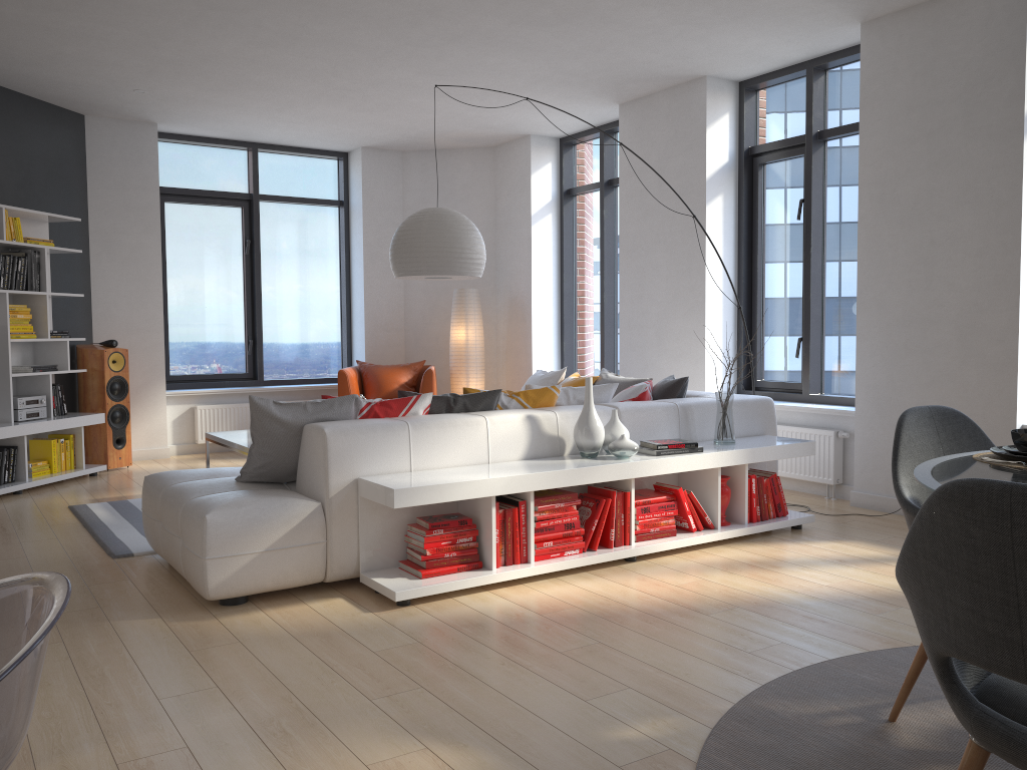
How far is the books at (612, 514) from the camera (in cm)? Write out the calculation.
Endpoints: (605, 487), (614, 546)
Physical size ≈ 29.7 cm
Size in the image = sqrt((614 - 605)^2 + (546 - 487)^2) = 60 px
Focal length ≈ 890 px
Distance = focal length * physical size / size in the image = 890 * 29.7 / 60 = 440.6 cm
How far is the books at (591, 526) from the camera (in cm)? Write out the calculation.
Endpoints: (590, 494), (583, 552)
Physical size ≈ 28.3 cm
Size in the image = sqrt((590 - 583)^2 + (552 - 494)^2) = 58 px
Distance = focal length * physical size / size in the image = 890 * 28.3 / 58 = 434.3 cm
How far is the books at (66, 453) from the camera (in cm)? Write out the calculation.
Endpoints: (64, 440), (66, 472)
Physical size ≈ 25.5 cm
Size in the image = sqrt((66 - 64)^2 + (472 - 440)^2) = 32 px
Distance = focal length * physical size / size in the image = 890 * 25.5 / 32 = 709.2 cm
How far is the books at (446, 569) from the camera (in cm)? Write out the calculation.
Endpoints: (399, 566), (481, 568)
Physical size ≈ 36.7 cm
Size in the image = sqrt((481 - 399)^2 + (568 - 566)^2) = 82 px
Distance = focal length * physical size / size in the image = 890 * 36.7 / 82 = 398.3 cm
